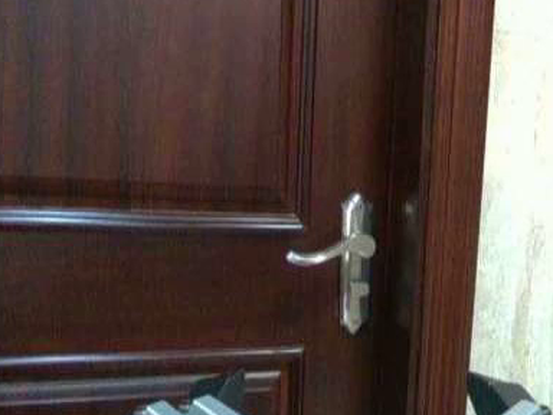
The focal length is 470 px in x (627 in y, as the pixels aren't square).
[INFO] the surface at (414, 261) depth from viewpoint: 57.6 cm
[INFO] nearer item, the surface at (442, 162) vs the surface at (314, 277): The surface at (442, 162)
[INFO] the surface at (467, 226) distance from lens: 54.6 cm
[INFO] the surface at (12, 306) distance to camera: 60.1 cm
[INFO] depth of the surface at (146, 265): 61.8 cm
